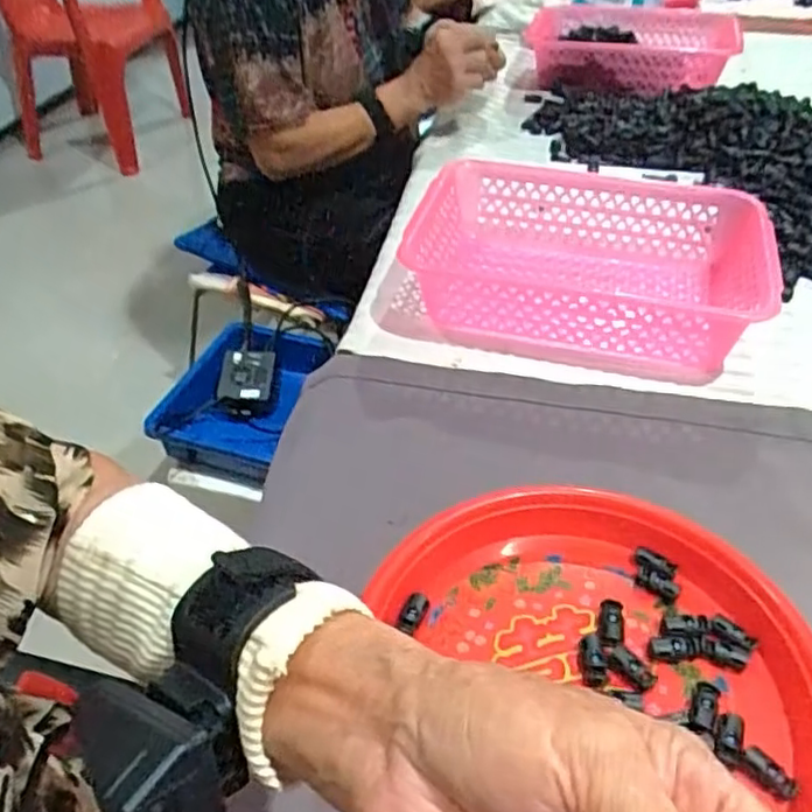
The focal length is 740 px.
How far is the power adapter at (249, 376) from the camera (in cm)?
103.2
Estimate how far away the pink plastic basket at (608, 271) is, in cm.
68.9
